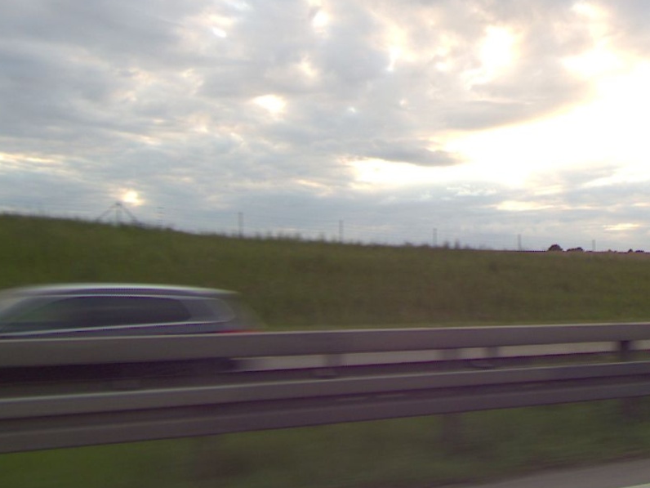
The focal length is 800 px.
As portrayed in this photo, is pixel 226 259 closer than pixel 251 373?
No

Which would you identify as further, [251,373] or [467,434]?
[251,373]

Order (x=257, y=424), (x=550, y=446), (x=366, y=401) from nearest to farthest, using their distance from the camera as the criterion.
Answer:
(x=257, y=424) < (x=366, y=401) < (x=550, y=446)

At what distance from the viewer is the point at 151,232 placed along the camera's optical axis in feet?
110

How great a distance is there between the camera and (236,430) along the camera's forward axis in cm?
559

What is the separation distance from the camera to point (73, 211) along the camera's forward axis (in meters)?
33.6

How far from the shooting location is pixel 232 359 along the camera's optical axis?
5.79 m

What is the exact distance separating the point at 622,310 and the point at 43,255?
2071cm

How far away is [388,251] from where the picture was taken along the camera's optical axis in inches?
1428

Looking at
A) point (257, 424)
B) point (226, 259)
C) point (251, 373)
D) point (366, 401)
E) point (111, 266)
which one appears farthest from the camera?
point (226, 259)

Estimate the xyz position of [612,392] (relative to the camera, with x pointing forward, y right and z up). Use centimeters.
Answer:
(679, 254, -126)

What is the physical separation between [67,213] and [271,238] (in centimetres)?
796

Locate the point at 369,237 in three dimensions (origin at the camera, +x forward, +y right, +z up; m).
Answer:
(38.27, 2.19, 0.31)

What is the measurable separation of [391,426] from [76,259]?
21752 mm

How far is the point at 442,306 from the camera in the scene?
1171 centimetres

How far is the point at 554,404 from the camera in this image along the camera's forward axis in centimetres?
660

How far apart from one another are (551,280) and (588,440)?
27200 mm

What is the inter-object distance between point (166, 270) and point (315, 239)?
33.5ft

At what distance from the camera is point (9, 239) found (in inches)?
1119

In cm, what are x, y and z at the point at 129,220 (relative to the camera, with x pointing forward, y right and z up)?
(3432, -767, 88)

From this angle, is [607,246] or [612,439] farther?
[607,246]

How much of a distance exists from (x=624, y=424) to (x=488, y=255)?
3208 cm

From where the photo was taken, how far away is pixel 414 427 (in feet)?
23.2
